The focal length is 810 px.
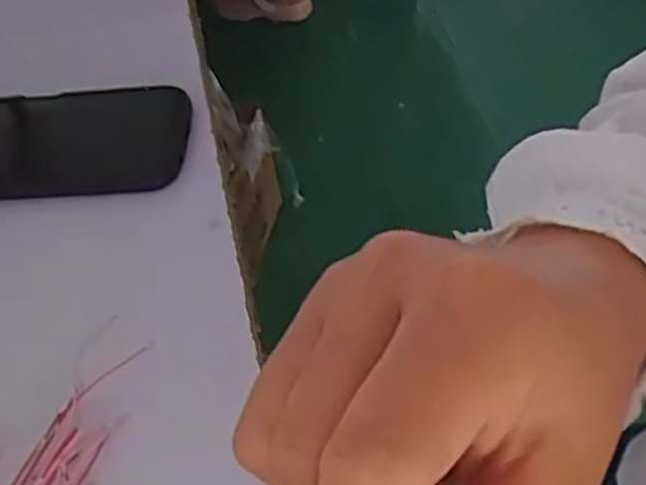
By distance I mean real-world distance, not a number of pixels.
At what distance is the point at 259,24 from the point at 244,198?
104.4 cm

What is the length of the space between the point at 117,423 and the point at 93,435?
1.2 cm

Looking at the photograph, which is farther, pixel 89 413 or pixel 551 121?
pixel 551 121

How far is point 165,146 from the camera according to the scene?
48.1 centimetres

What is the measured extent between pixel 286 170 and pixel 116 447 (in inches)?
44.67

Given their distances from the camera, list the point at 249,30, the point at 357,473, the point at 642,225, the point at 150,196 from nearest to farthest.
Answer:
1. the point at 357,473
2. the point at 642,225
3. the point at 150,196
4. the point at 249,30

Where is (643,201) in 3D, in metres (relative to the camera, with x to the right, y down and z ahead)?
(0.105, -0.013, 0.269)

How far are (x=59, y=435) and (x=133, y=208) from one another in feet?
0.476

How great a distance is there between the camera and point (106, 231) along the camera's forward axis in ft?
1.534

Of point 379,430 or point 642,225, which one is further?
point 642,225

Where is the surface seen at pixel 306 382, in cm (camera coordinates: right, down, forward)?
(-0.3, 2.8, 16.2)

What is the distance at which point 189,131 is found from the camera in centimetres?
49.2

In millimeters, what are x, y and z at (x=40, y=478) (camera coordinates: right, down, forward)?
(-128, 107, 360)

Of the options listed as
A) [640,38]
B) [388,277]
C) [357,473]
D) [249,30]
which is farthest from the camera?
[640,38]

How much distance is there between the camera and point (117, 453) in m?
0.375

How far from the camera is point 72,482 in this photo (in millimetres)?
361

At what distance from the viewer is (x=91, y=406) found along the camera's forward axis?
38.9 cm

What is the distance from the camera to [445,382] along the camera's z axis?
14.9 centimetres

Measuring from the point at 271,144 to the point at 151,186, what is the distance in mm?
914

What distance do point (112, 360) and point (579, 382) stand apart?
282 millimetres

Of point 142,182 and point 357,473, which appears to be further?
point 142,182

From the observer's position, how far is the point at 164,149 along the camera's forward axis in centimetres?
48.0

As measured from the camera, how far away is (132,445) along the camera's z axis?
379 mm
